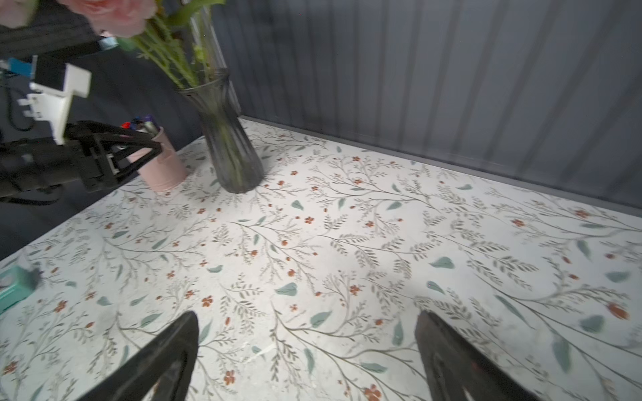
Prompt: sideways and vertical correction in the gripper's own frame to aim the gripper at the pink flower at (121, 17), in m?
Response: Left by 0.178 m / up by 0.134 m

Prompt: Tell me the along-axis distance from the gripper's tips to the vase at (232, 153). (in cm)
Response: 36.3 cm

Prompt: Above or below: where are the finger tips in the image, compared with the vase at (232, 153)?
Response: Below

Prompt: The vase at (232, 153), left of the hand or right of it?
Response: Left

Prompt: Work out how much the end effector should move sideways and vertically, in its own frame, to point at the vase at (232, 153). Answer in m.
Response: Left by 0.156 m / down by 0.039 m

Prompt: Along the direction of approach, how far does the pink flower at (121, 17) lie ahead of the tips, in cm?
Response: 19.2 cm

